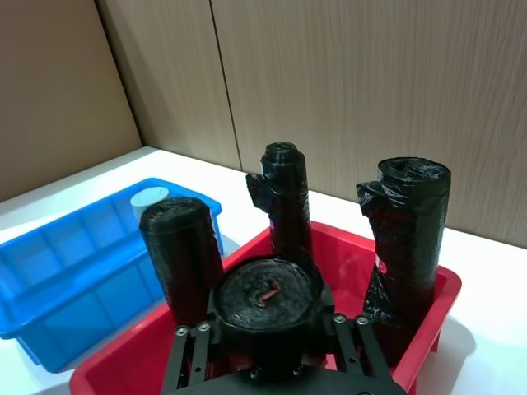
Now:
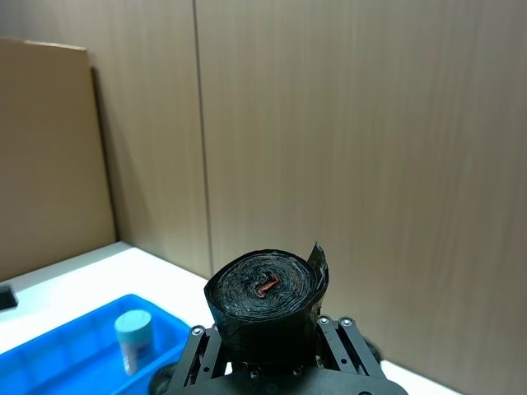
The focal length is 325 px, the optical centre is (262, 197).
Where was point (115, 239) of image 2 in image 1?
[141, 144]
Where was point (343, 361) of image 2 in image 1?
on the gripper
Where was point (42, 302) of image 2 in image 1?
[73, 202]
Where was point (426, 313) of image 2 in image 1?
[500, 159]
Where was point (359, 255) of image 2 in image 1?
[410, 99]
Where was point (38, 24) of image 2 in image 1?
out of view
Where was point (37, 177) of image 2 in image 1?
[44, 77]
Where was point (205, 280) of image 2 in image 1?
[234, 170]
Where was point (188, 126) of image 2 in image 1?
out of view
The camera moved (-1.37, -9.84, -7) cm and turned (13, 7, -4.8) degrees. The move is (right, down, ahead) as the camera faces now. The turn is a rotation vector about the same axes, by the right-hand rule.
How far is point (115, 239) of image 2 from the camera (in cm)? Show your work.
In image 1: (141, 144)
Lens distortion: small
With the camera's turn undone = (141, 144) rotated by (-13, -7, 4.8) degrees = (98, 205)
Disparity in y = 205 − 239 = -34 px
Pixels from centre = 205 − 197 = 8 px
Depth = (focal length × move down − pixels from centre × move ahead) / disparity = (325 × (-9.84) − 8 × (-7)) / (-34) = (-3198 − (-56)) / (-34) = -3142 / (-34) = 92.4 cm
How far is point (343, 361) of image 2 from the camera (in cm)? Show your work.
In image 1: it moves with the camera, so can't triangulate
Depth ≈ 12.6 cm
